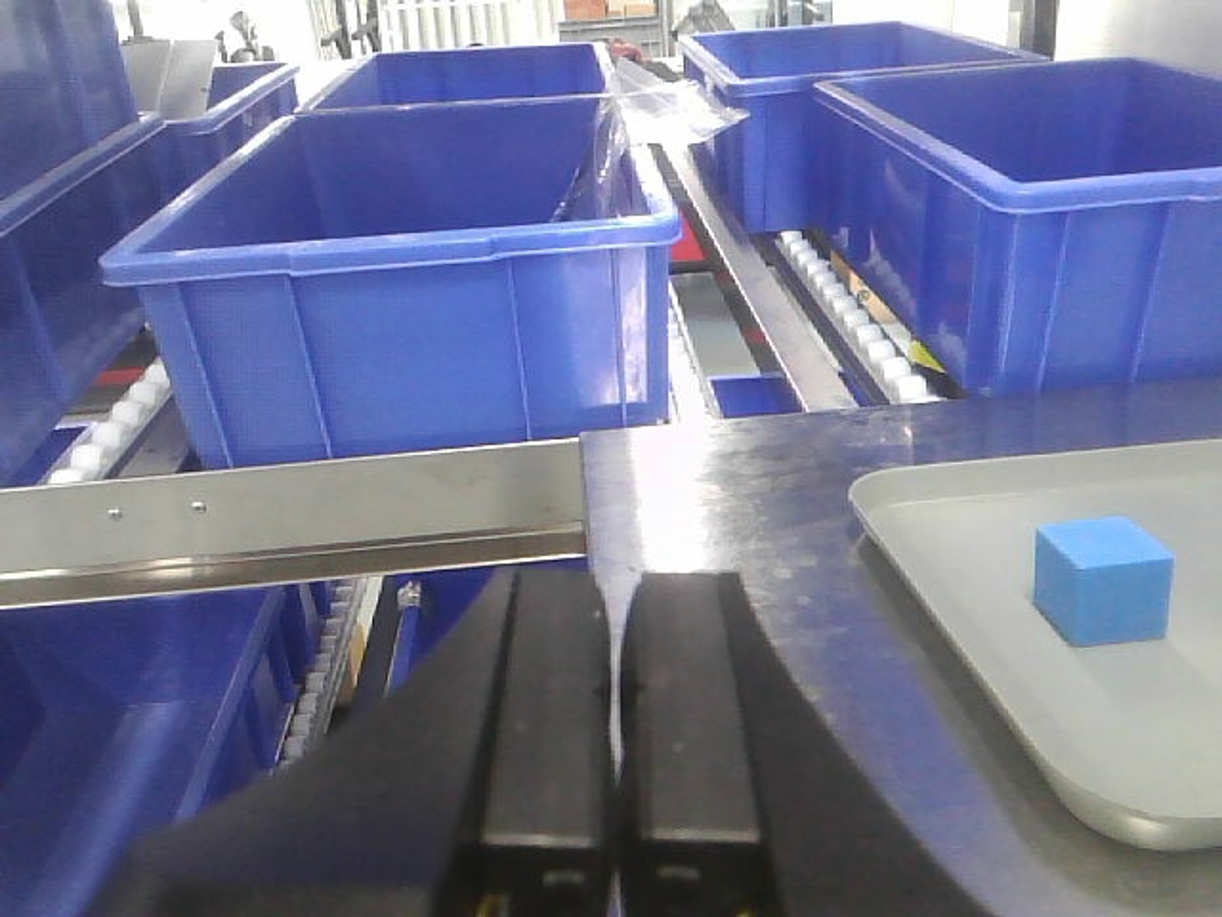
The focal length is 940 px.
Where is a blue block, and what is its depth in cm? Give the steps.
Position in the image: (1102, 579)
Endpoints: (1102, 518), (1102, 644)
Span in pixels = 644 − 518 = 126 px
True span ≈ 4.9 cm
Distance = focal length × true span ÷ span in pixels = 940 × 4.9 ÷ 126 = 36.6 cm
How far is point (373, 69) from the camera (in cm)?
134.8
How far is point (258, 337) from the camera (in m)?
0.598
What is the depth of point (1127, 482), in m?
0.482
